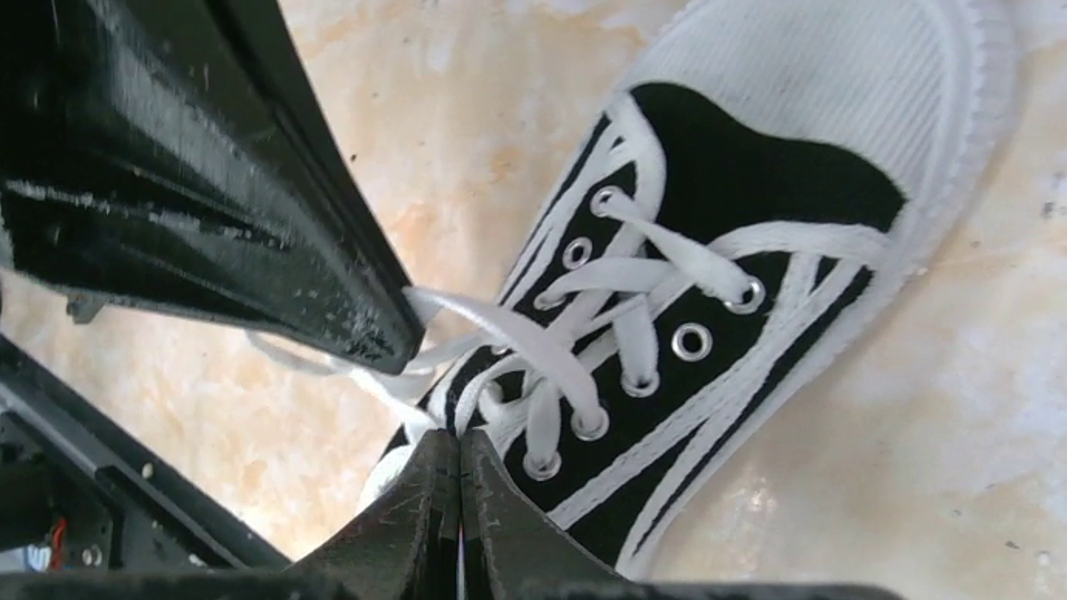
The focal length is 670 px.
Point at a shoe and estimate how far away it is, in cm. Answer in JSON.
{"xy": [764, 190], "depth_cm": 15.1}
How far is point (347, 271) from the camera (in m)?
0.13
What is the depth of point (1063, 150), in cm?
15.3
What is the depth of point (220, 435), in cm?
37.0
